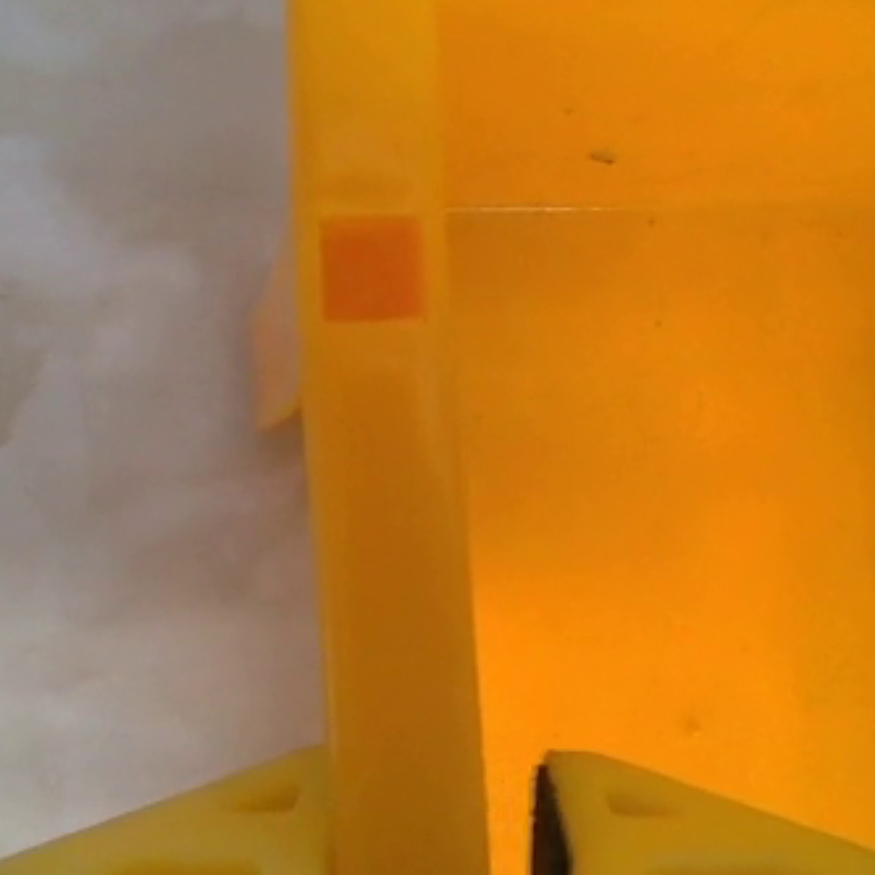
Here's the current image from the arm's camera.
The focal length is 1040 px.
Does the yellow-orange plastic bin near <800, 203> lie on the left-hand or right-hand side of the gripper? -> right
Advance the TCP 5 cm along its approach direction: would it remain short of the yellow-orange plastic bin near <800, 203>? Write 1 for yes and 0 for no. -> 1
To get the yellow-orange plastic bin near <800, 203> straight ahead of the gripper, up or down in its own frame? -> up
